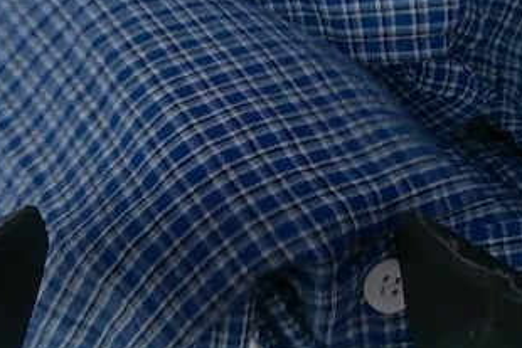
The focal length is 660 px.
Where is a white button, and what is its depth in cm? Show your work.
Pixel: (383, 286)
Edges: (380, 263), (385, 313)
Span in pixels = sqrt((385 - 380)**2 + (313 - 263)**2) = 50 px
True span ~ 1.2 cm
Distance = focal length * true span / span in pixels = 660 * 1.2 / 50 = 15.8 cm
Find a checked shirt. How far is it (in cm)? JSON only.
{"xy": [214, 126], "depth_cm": 15.4}
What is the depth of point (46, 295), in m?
0.165
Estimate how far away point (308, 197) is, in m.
0.148
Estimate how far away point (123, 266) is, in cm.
15.6
